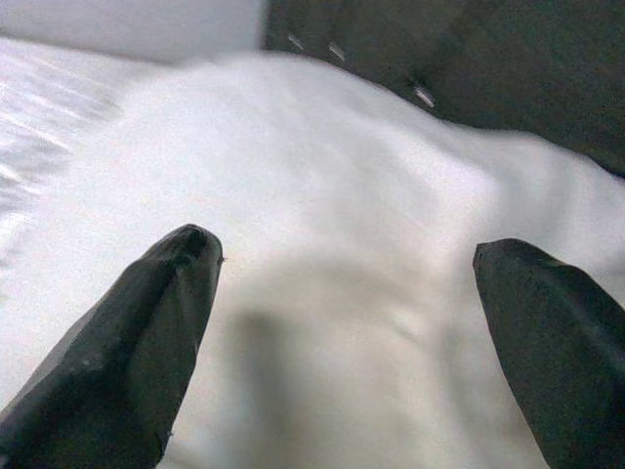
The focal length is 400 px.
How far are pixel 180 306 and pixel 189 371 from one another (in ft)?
0.061

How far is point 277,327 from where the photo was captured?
125 millimetres

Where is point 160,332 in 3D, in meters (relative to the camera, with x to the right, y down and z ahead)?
(-0.026, 0.018, 0.068)

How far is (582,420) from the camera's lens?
6.4 centimetres

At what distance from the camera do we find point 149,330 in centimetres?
6.4

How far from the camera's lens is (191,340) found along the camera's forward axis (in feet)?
0.281

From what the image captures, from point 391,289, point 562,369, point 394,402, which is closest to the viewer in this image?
point 562,369

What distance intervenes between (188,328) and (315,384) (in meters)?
0.050

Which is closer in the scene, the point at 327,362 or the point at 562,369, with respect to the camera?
the point at 562,369

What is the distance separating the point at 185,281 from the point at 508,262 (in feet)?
0.226

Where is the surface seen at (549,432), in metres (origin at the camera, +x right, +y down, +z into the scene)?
(0.043, 0.037, 0.072)

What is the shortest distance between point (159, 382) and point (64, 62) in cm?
101.1

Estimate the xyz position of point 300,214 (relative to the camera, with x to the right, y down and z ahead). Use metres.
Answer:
(-0.005, -0.006, 0.147)

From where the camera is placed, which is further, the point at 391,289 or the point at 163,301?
the point at 391,289

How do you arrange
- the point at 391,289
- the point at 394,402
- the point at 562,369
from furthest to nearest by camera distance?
the point at 391,289 > the point at 394,402 > the point at 562,369

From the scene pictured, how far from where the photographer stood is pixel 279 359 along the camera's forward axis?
0.120 metres

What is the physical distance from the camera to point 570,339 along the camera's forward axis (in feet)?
0.217

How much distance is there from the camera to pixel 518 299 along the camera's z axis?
83 millimetres

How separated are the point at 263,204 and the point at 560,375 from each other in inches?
4.25

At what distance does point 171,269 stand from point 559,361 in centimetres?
7.2

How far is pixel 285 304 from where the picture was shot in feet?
0.423

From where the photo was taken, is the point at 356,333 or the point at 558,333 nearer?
the point at 558,333

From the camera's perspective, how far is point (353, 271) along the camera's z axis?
0.453 ft
